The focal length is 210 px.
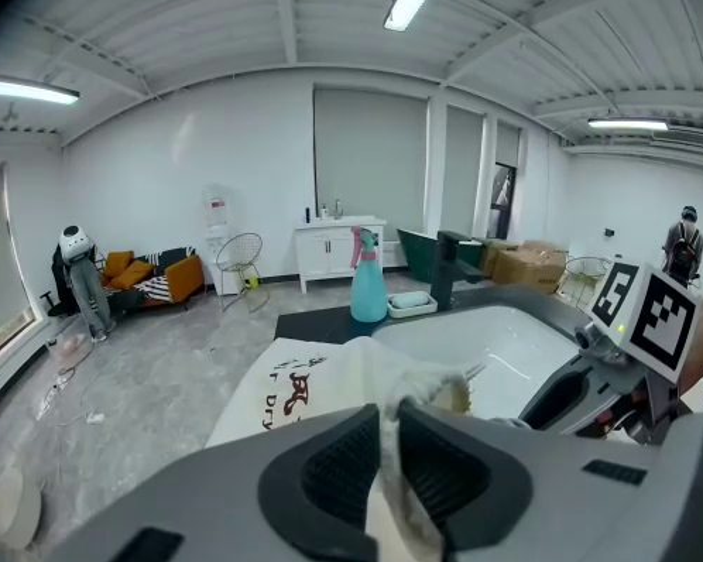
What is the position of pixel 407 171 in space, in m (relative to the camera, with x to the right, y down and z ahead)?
(0.734, -1.542, 2.756)

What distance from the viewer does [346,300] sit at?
228.3 centimetres

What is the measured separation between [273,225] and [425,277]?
2.049 metres

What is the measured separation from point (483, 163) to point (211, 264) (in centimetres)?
413.1

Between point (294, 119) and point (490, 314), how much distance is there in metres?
2.934

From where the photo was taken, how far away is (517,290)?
0.578 meters

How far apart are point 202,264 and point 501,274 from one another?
4.025m

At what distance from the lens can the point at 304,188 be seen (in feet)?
8.462

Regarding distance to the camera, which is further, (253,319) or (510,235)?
(510,235)

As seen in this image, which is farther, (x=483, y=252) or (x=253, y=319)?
(x=483, y=252)

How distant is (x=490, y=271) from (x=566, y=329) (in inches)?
107.18

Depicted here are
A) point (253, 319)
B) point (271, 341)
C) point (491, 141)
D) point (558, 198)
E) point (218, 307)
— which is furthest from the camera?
point (558, 198)

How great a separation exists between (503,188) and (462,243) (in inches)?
81.28

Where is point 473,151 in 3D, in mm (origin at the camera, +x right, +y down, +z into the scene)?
(1830, -2095, 2771)

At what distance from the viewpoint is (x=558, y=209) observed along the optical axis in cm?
299.8

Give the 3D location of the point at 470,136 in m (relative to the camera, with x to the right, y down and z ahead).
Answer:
(1.751, -2.315, 2.683)

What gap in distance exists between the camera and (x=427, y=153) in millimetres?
2696

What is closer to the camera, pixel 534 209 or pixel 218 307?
pixel 218 307

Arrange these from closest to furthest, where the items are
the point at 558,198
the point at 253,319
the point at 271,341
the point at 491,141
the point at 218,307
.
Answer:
the point at 271,341
the point at 253,319
the point at 218,307
the point at 491,141
the point at 558,198

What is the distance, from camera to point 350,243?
2.398m

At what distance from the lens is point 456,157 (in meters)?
2.775

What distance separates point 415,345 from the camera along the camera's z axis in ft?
1.277

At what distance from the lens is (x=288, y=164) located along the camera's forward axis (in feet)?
8.055
